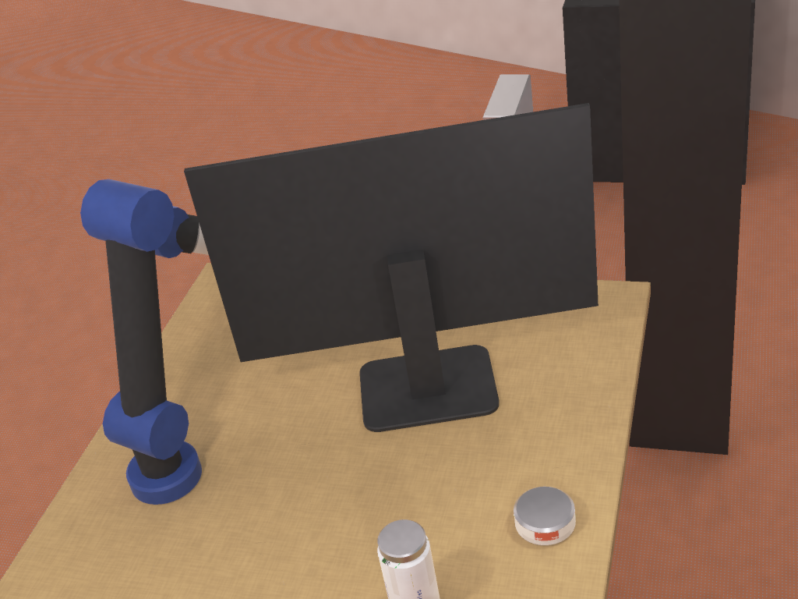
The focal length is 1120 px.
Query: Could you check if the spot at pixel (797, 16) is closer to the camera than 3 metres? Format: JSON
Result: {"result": false}
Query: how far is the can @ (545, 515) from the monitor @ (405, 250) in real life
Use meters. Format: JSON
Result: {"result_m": 0.44}
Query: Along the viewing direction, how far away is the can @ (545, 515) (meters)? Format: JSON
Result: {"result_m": 1.55}
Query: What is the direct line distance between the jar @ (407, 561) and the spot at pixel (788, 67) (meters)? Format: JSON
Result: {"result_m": 3.23}
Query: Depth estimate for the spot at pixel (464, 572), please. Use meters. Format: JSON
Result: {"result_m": 1.54}
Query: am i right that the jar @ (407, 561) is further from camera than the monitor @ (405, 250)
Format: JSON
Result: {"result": false}
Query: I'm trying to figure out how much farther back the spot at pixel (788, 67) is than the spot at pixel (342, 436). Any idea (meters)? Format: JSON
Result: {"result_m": 2.28}
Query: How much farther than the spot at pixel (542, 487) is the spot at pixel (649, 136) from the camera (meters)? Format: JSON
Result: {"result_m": 0.79}
